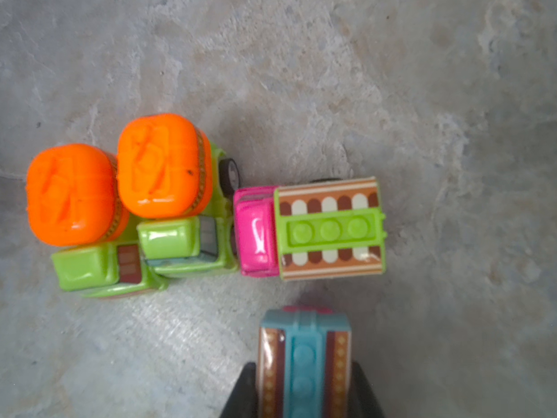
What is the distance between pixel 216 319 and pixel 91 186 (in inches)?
2.42

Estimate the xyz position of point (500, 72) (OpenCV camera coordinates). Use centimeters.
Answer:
(8.2, -4.7, 10.6)

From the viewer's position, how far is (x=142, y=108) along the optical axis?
135mm

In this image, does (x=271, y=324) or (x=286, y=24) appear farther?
(x=286, y=24)

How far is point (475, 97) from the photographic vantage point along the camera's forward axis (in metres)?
0.107

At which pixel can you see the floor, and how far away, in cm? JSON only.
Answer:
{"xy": [546, 124], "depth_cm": 10.1}

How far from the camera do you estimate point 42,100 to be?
146mm

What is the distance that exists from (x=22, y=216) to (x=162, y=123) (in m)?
0.097

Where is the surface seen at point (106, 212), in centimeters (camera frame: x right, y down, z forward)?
(-5.2, 0.1, 9.7)

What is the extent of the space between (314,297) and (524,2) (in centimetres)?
13.0

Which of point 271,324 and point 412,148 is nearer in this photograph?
point 271,324

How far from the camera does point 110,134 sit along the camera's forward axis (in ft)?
0.449

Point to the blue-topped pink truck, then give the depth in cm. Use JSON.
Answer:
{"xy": [302, 405], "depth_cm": 7.8}

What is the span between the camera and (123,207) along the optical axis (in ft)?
0.339

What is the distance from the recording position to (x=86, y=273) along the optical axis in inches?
3.91

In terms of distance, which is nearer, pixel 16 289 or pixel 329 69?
pixel 329 69

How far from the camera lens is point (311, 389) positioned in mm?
78

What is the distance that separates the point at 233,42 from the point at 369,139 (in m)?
0.069

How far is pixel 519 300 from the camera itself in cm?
9.9
